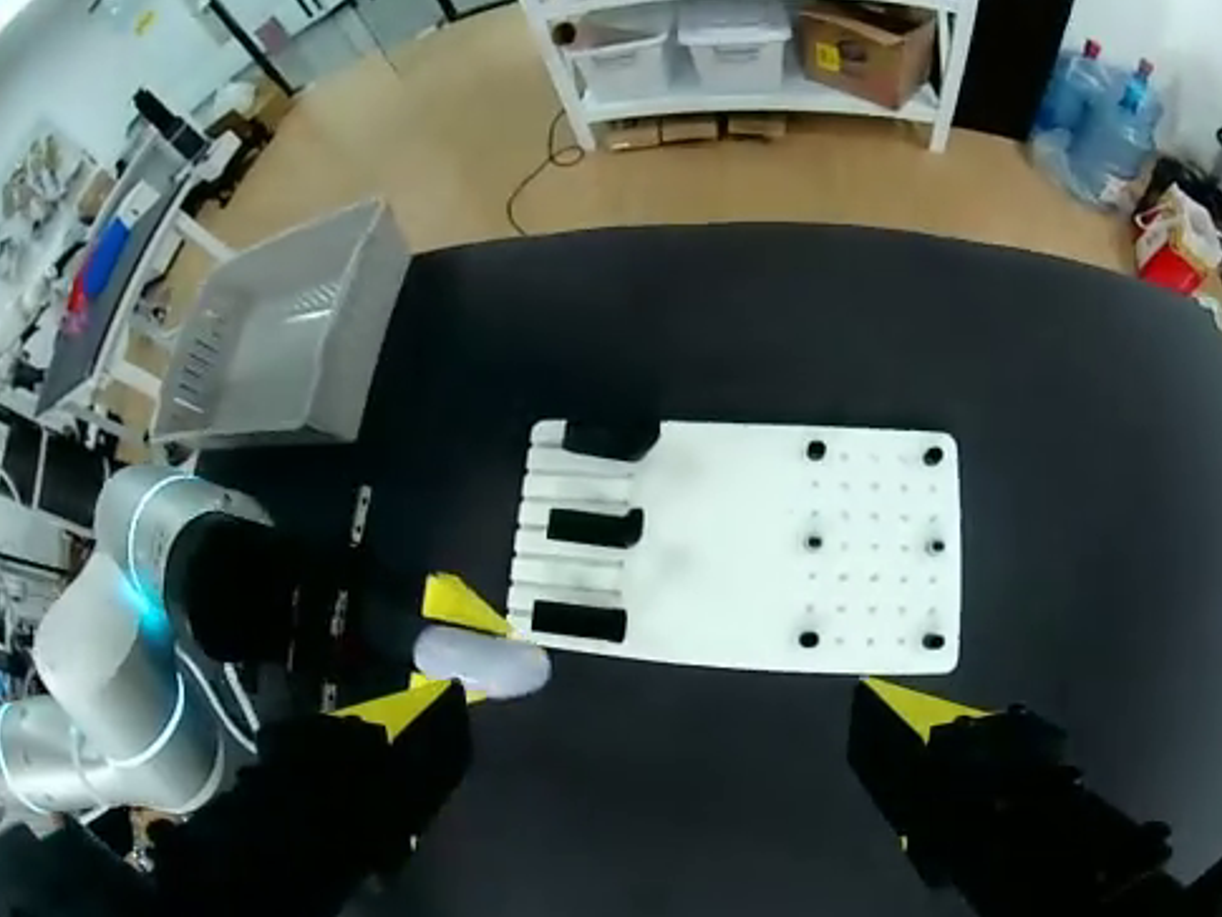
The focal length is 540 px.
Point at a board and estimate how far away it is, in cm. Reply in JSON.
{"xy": [860, 547], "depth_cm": 31.9}
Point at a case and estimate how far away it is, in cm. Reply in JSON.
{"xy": [485, 651], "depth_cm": 18.9}
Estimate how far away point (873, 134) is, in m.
1.334
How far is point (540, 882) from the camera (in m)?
0.303
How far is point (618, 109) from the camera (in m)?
1.327
